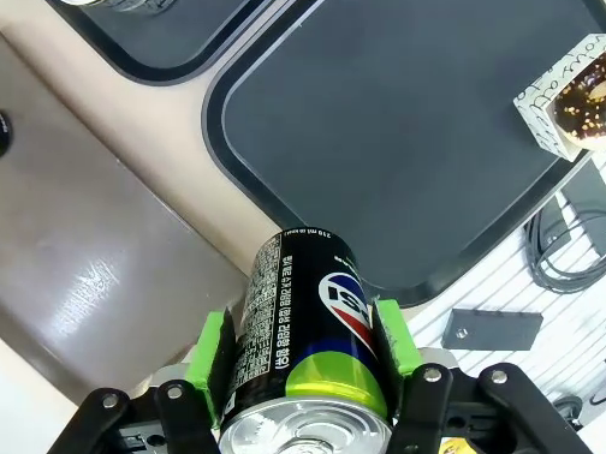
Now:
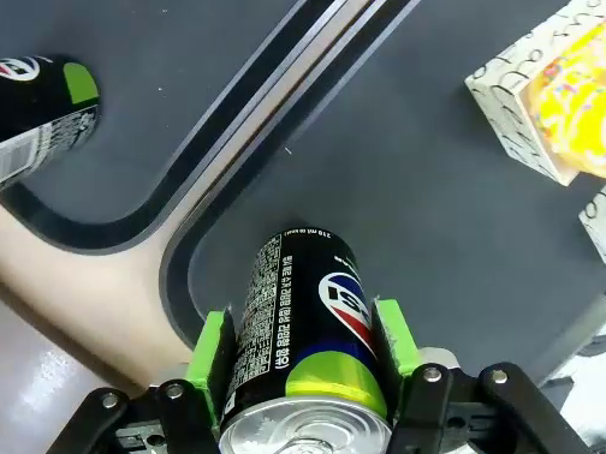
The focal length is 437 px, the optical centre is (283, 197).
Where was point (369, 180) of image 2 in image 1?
[352, 49]
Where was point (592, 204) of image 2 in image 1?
[524, 93]
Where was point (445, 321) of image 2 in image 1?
[408, 169]
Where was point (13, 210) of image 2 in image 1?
[103, 54]
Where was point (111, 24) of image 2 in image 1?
out of view
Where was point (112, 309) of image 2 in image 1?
[160, 136]
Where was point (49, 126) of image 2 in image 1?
out of view
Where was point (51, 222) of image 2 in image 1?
[129, 65]
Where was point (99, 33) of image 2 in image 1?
out of view
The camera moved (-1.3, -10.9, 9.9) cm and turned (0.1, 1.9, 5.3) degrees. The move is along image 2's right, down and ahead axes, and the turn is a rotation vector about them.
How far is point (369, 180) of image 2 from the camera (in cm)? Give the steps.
In image 1: (352, 49)
Lens distortion: too large to triangulate
Estimated depth ≈ 22.3 cm
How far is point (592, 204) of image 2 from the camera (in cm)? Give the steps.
In image 1: (524, 93)
Lens distortion: too large to triangulate
Estimated depth ≈ 22.7 cm
